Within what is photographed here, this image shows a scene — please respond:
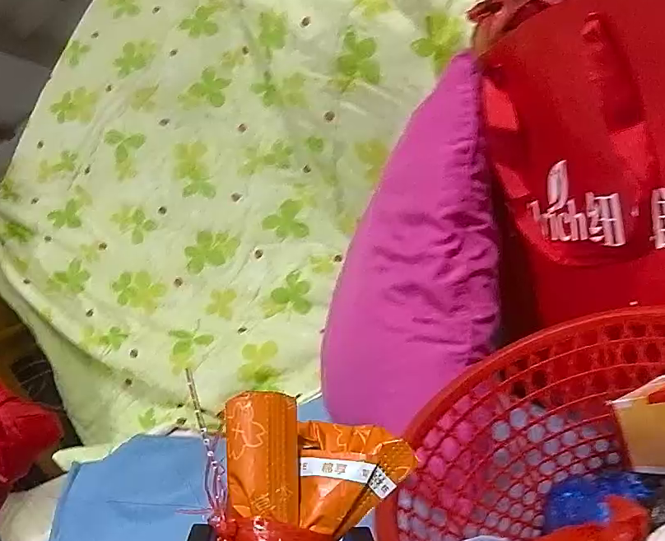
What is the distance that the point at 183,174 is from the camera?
1.136 metres

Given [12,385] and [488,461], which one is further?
[12,385]

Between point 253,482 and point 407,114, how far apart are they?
2.320 feet

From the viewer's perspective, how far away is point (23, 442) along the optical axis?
0.457 ft

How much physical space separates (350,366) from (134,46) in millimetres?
1054

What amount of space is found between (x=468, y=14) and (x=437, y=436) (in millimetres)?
476

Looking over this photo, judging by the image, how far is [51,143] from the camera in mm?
1165

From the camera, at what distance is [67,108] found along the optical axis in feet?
3.798

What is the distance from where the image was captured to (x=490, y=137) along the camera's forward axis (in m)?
0.397

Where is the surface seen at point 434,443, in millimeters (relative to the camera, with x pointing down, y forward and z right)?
(98, 280, 61)

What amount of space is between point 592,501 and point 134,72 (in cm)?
125.6

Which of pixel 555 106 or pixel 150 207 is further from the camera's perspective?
pixel 150 207

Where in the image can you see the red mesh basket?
(481, 417)

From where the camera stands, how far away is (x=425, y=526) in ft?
0.781

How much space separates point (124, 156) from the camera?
114.6 centimetres

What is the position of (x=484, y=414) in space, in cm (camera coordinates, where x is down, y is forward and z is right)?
(8.7, 30.5, 9.9)

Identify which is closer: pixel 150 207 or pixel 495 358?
pixel 495 358

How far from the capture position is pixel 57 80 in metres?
1.157
